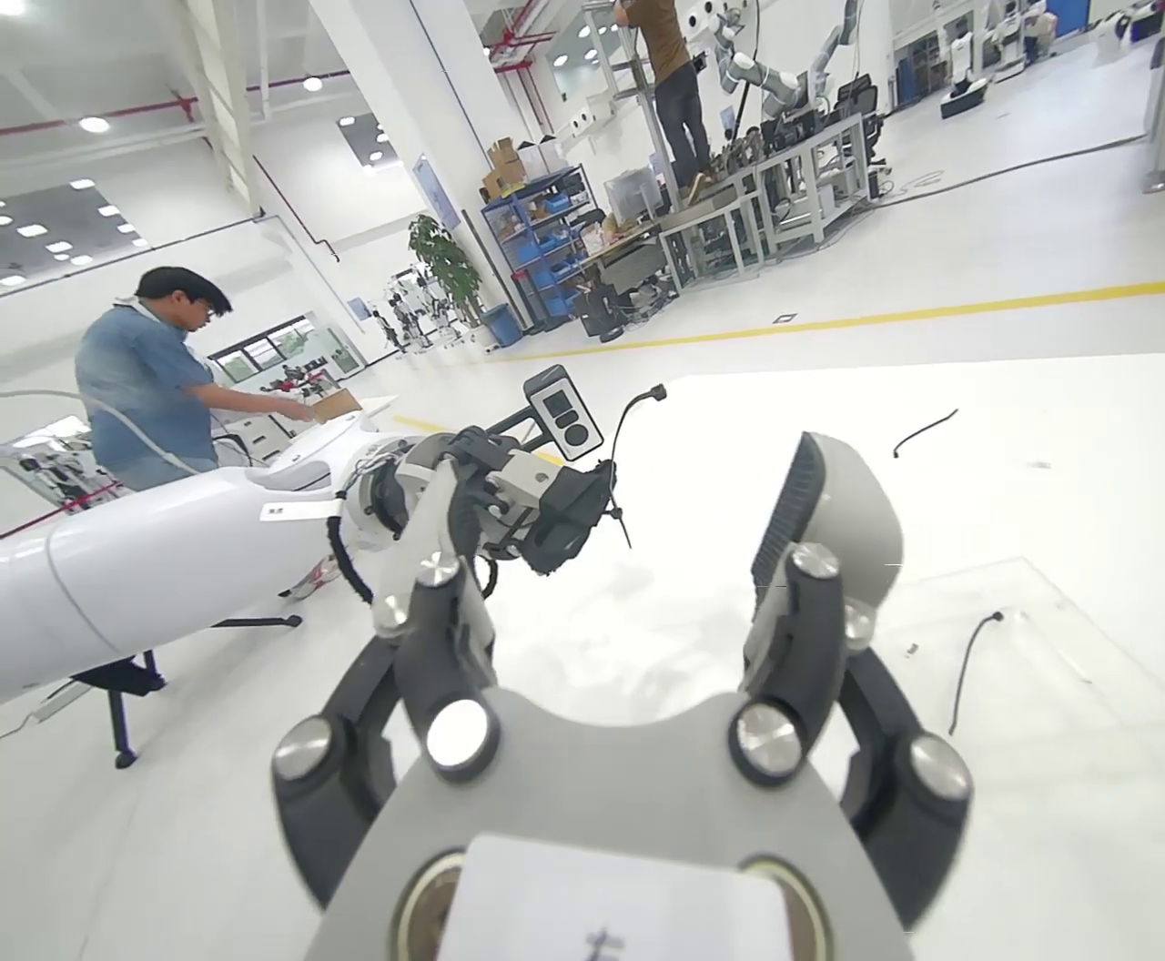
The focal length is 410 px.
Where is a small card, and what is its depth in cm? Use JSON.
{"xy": [528, 899], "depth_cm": 4.3}
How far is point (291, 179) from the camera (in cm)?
538.0
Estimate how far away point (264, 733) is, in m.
1.440
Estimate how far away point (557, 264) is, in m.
4.665
